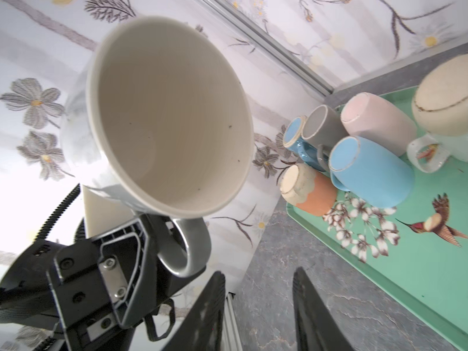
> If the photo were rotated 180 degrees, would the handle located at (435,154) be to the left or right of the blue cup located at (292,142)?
left
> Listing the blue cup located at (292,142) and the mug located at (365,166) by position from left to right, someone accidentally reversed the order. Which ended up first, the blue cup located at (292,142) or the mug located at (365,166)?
the mug
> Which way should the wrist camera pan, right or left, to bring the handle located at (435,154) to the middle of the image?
right
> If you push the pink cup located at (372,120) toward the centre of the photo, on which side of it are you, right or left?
right
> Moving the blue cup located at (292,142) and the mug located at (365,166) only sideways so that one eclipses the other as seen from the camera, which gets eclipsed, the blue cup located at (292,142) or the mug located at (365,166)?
the blue cup
